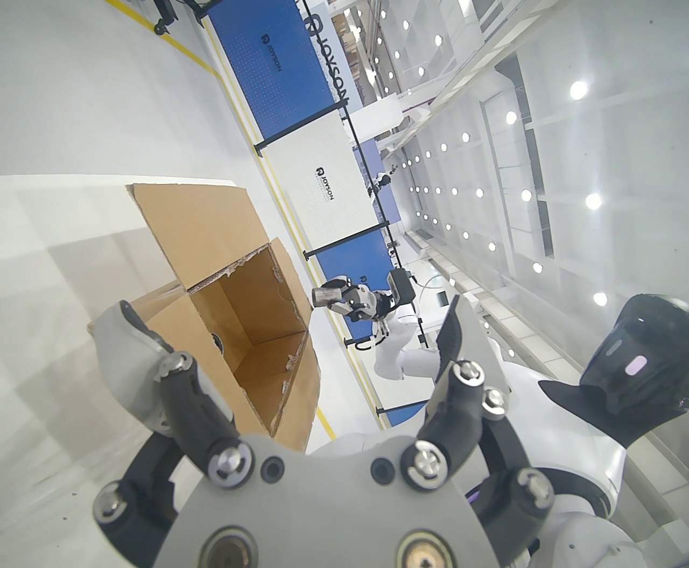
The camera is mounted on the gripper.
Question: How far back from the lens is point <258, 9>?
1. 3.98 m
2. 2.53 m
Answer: 2

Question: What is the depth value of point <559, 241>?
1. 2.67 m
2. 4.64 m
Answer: 2

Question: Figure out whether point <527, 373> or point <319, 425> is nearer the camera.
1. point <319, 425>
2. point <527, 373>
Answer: 2

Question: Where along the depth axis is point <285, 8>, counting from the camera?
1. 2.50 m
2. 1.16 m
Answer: 1

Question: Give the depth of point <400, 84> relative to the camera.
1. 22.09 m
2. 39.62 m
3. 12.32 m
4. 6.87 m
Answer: 4

